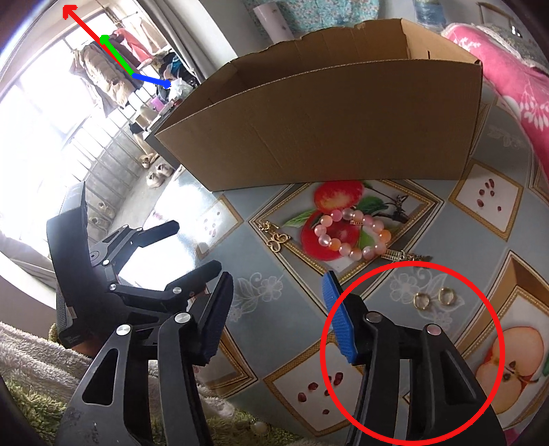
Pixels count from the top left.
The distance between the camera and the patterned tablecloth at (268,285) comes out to 17.2 centimeters.
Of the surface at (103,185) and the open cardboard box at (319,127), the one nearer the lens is the open cardboard box at (319,127).
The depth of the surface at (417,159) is 13.9 centimeters.
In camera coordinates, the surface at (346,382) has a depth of 10.7 centimeters.
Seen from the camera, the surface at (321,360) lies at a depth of 12.3 centimeters.
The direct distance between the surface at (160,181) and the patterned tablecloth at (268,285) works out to 171.7 centimeters.
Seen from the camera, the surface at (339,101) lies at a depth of 11.7 centimeters.
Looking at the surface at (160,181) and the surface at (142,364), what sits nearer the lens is the surface at (142,364).
